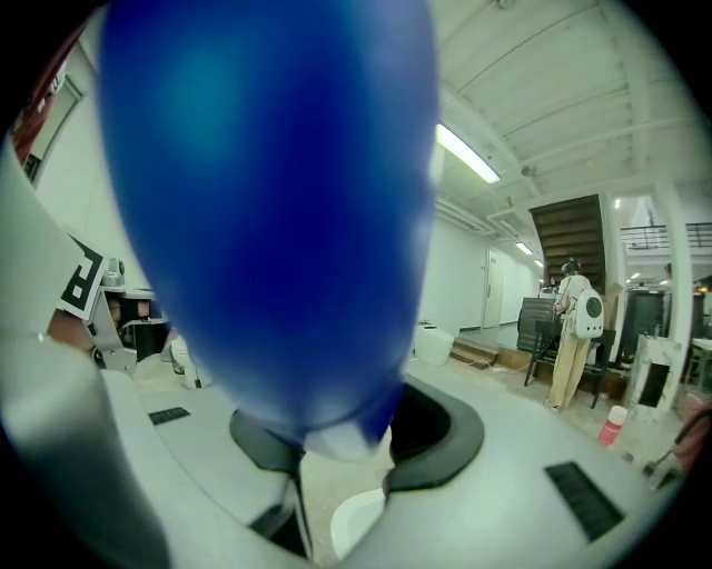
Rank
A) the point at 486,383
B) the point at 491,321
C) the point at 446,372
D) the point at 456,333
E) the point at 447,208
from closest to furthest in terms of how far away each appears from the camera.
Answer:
the point at 486,383
the point at 446,372
the point at 447,208
the point at 456,333
the point at 491,321

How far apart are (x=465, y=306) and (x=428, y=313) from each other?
1.153m

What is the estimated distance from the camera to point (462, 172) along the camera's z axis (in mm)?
2029

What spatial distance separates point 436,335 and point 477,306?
2.037 m

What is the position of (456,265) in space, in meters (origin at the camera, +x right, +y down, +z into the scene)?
(2.015, -0.330, 3.143)

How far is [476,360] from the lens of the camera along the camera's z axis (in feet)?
7.075

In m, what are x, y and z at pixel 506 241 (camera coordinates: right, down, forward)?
(3.970, -1.057, 3.559)

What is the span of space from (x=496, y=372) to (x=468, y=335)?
56.74 inches

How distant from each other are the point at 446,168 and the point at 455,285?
2.177 m

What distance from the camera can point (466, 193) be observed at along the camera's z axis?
2.520 m

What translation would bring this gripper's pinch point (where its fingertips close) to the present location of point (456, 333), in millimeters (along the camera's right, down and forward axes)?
(2101, 1078, 3082)

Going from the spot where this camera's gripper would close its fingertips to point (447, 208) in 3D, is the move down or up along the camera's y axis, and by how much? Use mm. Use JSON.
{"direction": "up", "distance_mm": 1308}

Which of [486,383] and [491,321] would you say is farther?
[491,321]

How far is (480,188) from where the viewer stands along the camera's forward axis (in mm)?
2260

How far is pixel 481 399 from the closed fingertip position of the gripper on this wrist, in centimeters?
216.7

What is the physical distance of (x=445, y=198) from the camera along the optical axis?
2.360 meters

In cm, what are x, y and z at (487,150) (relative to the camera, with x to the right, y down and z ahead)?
(163.3, -165.3, 146.7)

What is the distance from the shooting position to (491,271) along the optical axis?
3672mm

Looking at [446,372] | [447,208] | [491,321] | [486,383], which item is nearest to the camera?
[486,383]

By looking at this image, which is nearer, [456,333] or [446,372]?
[446,372]

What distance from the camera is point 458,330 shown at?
3.210m

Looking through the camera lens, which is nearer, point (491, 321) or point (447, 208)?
point (447, 208)

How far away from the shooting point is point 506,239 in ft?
11.342

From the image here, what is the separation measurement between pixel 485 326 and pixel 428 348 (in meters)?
2.557

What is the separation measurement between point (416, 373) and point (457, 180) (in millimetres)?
2990

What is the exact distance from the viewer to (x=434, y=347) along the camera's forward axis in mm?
2272
